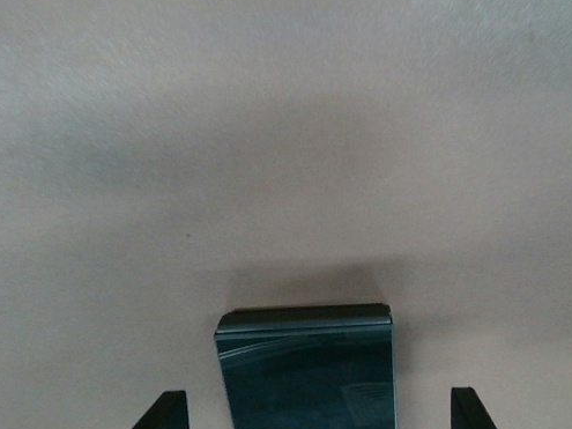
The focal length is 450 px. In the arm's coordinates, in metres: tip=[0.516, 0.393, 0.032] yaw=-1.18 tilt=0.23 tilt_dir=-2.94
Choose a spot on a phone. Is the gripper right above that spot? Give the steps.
Phone: pixel (311, 392)
Spot straight below the gripper: (323, 371)
Offset right in the image ≈ -0.005 m
Offset up in the image ≈ -0.010 m
Image right, in the arm's axes = (cos(yaw), sin(yaw)) = (cos(-1.18), sin(-1.18)) = (0.381, -0.925)
Image up, in the arm's axes = (-sin(yaw), cos(yaw)) = (0.925, 0.381)
Move = offset right × image right + offset up × image up = -0.005 × (0.381, -0.925) + (-0.010) × (0.925, 0.381) = (-0.011, 0.001) m
New position = tip + move = (0.516, 0.393) + (-0.011, 0.001) = (0.505, 0.394) m
Distance to move = √((-0.011)² + 0.001²) = 0.011 m
Lined up (within 0.02 m)? 0.011 < 0.02, so yes
